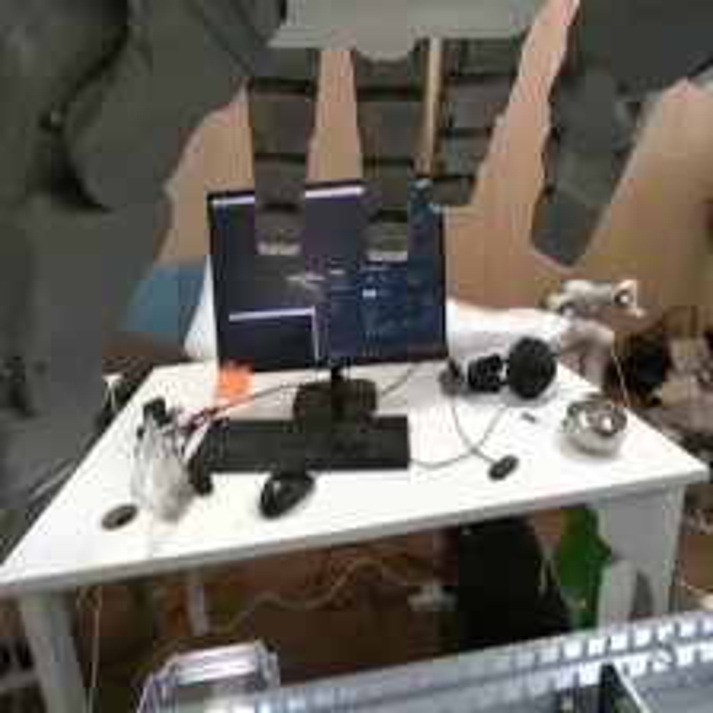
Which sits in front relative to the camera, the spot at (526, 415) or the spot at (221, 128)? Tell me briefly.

Closer: the spot at (526, 415)

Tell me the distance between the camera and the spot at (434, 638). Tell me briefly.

Somewhere near 1.43 meters.

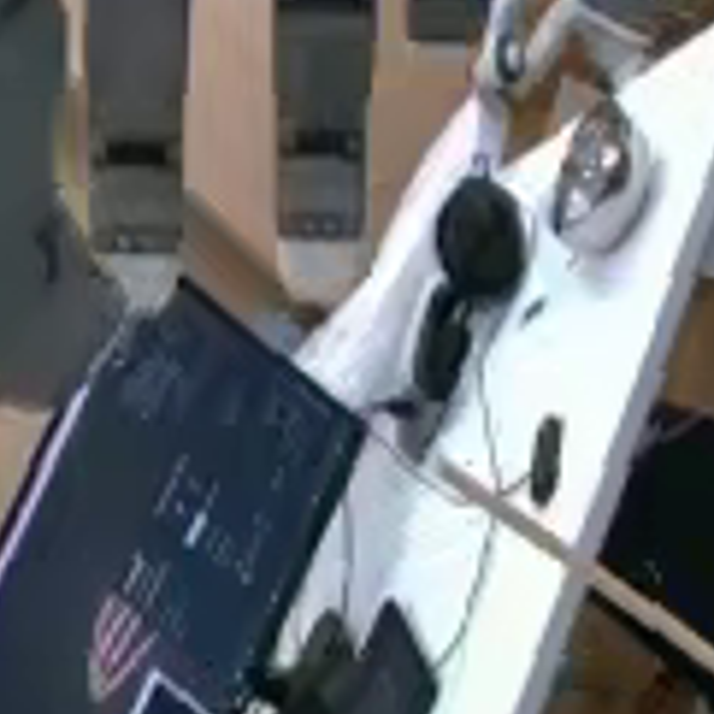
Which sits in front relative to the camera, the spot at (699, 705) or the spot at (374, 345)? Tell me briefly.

Closer: the spot at (374, 345)

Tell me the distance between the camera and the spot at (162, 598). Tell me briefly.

Somewhere near 0.93 meters.

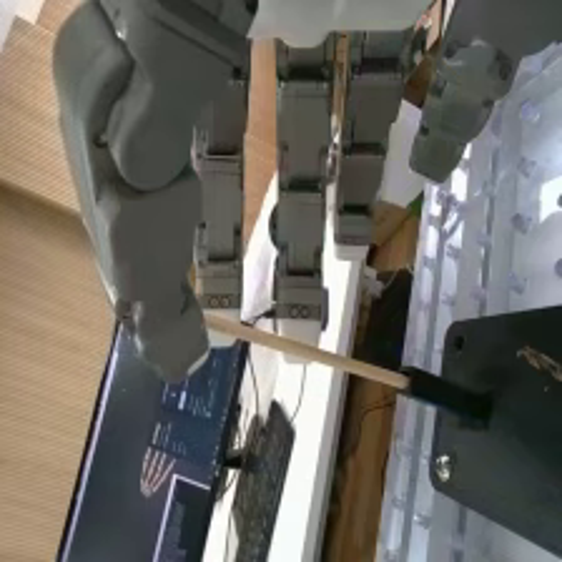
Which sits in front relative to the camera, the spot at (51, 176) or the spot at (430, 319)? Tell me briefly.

Closer: the spot at (430, 319)

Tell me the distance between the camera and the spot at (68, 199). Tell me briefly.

Somewhere near 2.29 meters.

